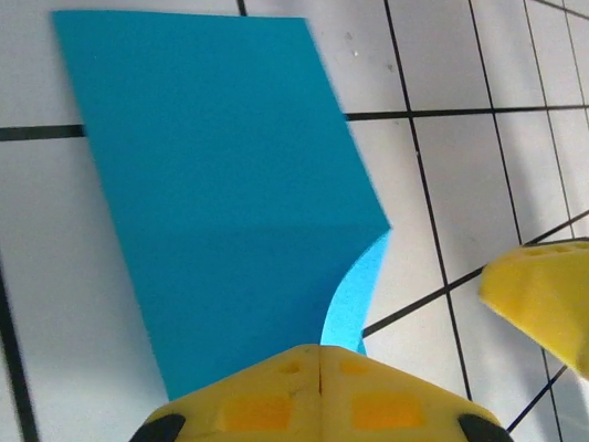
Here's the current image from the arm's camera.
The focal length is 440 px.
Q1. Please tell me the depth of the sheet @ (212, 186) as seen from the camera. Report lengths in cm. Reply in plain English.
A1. The camera depth at the sheet @ (212, 186) is 15.1 cm.

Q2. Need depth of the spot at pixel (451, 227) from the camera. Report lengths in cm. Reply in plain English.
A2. From where the picture was taken, the spot at pixel (451, 227) is about 25.3 cm away.

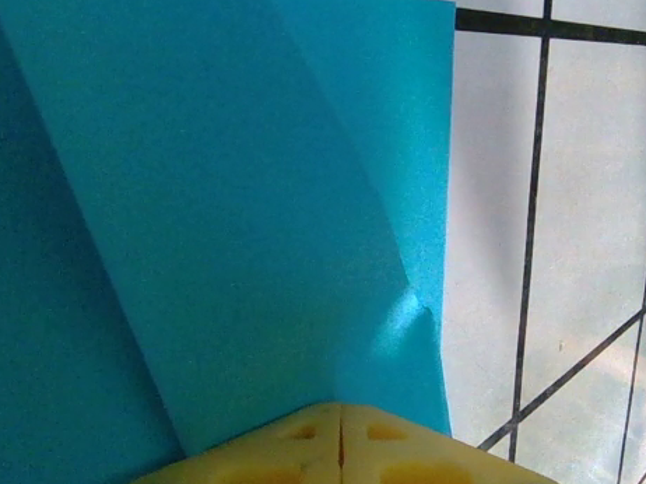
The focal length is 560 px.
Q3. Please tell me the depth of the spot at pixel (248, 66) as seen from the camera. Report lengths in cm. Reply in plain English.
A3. The camera depth at the spot at pixel (248, 66) is 6.7 cm.

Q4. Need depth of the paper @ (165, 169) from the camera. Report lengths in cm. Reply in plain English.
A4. From where the picture was taken, the paper @ (165, 169) is about 6.2 cm away.

